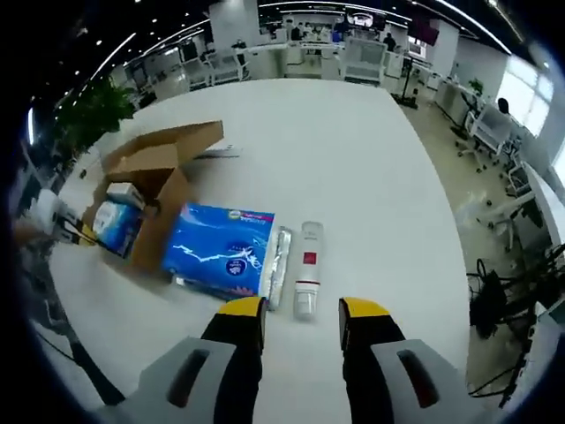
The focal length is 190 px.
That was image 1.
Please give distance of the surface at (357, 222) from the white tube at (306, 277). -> About 13.0 cm
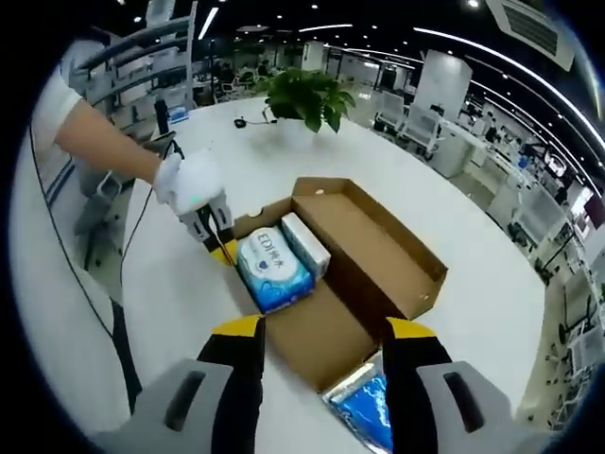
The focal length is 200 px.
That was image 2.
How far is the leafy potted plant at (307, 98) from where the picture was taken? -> About 54.0 cm
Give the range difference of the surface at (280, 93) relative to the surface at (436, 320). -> About 20.1 cm
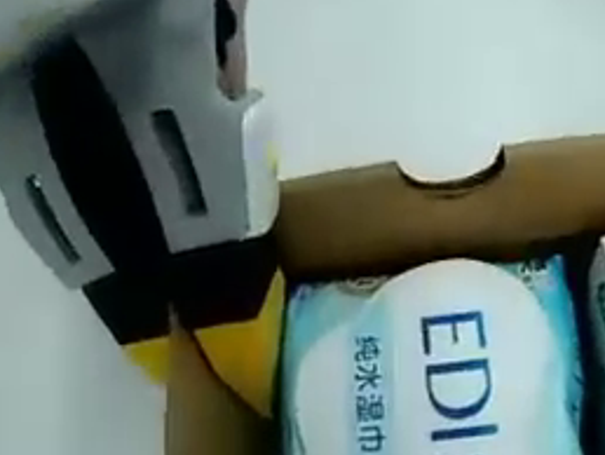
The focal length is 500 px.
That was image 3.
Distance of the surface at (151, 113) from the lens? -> About 10.3 cm
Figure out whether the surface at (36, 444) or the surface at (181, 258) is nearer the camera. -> The surface at (181, 258)
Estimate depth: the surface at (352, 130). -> About 26.5 cm
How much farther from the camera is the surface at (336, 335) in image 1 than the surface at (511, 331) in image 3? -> 7.1 cm
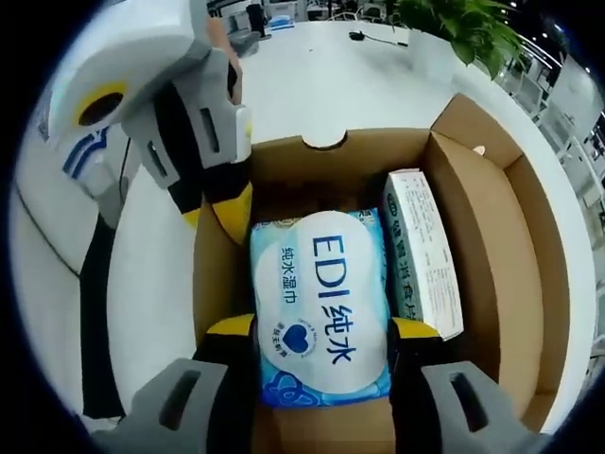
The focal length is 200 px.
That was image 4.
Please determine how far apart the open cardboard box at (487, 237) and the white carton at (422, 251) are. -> About 4.2 cm
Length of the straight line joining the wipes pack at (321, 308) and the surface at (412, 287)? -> About 5.6 cm
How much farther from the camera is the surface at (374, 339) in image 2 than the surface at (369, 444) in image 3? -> 17.5 cm
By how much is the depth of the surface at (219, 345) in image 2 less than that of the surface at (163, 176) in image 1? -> 17.7 cm
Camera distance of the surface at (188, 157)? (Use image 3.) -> About 11.0 cm
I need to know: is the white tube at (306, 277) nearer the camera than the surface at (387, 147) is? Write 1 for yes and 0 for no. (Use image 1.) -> 1
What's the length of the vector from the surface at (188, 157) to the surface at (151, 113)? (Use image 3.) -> About 1.4 cm
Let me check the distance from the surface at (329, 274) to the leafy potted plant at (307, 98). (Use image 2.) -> About 54.4 cm
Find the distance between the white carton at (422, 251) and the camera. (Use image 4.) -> About 10.7 cm
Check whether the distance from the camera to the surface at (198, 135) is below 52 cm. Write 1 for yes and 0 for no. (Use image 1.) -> 1
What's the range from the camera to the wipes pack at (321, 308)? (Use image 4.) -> About 10.3 cm
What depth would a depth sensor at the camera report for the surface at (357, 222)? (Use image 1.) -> About 28.3 cm
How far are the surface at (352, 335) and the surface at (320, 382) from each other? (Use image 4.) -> About 3.3 cm
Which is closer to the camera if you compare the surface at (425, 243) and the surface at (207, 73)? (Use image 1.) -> The surface at (425, 243)
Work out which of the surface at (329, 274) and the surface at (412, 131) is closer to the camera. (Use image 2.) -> The surface at (329, 274)
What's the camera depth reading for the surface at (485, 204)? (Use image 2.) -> About 226.3 cm
